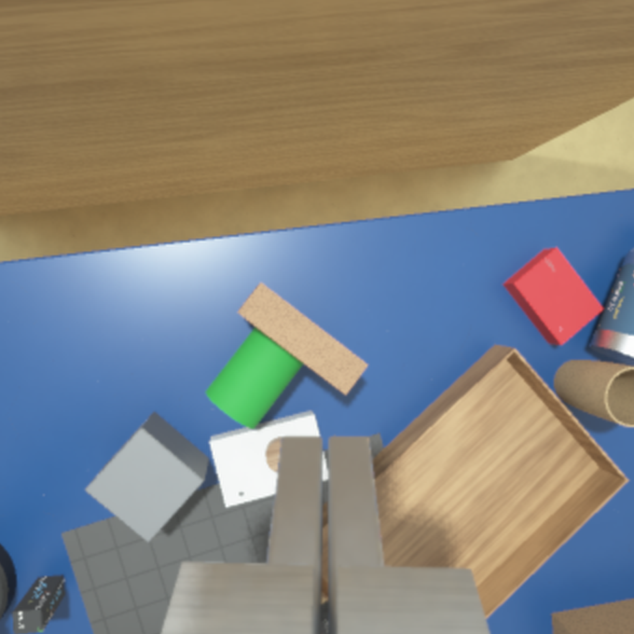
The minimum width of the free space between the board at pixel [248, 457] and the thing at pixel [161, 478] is 6 mm.
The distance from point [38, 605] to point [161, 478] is 138 mm.
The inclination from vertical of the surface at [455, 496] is 90 degrees.
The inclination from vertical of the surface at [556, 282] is 90 degrees.
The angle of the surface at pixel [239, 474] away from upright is 90 degrees.
